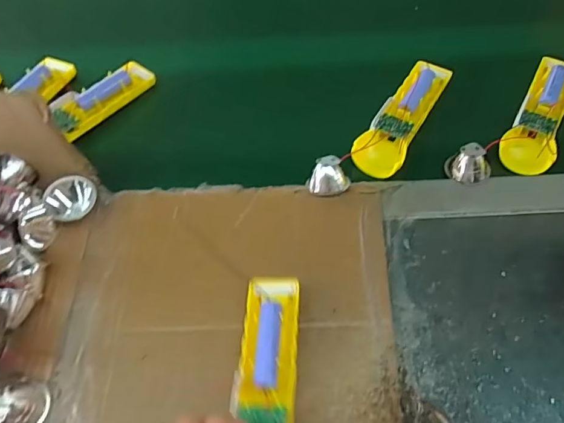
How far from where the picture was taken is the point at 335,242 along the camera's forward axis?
0.407 m

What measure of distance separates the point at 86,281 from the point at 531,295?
1.250ft

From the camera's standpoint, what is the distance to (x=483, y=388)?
0.346 m

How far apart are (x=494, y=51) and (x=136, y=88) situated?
0.389 m

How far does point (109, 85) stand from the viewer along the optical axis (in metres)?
0.499

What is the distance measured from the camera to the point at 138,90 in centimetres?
51.7

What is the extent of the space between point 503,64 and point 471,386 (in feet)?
1.053

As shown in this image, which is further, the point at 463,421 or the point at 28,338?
the point at 28,338

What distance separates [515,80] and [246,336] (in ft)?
1.171

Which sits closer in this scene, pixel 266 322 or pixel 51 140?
pixel 266 322

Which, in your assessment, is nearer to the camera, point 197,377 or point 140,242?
point 197,377

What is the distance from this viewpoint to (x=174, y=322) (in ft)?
1.292

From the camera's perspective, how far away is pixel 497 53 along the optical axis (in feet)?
1.533

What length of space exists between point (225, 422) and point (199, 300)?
129mm

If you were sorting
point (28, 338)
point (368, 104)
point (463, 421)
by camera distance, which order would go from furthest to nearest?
point (368, 104), point (28, 338), point (463, 421)

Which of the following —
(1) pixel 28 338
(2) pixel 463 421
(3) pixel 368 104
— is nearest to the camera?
(2) pixel 463 421

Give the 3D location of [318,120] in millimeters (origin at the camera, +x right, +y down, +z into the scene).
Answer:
(41, -102, 513)

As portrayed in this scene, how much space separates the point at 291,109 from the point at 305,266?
203 mm

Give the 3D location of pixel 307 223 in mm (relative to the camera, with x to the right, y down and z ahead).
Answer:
(24, 11, 417)

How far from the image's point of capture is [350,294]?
1.266 feet

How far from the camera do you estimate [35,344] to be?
1.270ft

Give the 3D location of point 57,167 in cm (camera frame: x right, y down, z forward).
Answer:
(-20.0, -3.9, 42.7)

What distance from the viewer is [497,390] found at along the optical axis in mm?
344
